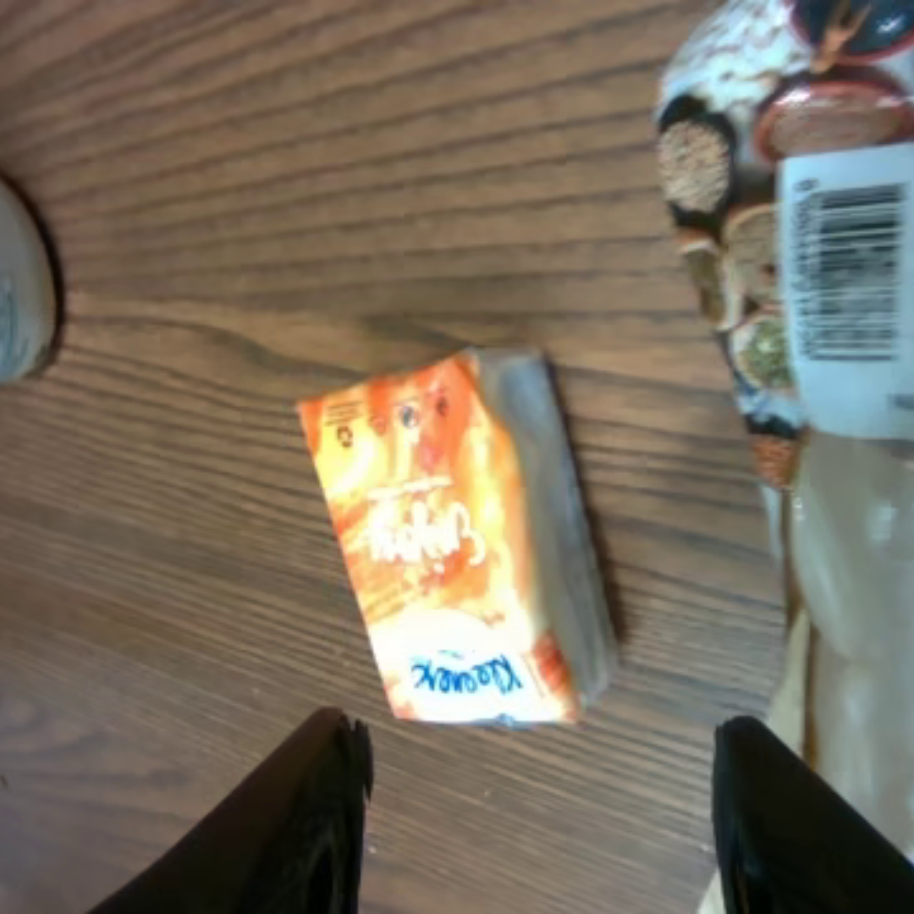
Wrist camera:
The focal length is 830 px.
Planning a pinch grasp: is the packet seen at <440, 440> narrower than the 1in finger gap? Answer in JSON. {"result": false}
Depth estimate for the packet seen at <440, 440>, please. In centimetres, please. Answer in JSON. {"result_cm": 16.0}
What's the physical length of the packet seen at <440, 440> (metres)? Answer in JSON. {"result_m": 0.073}
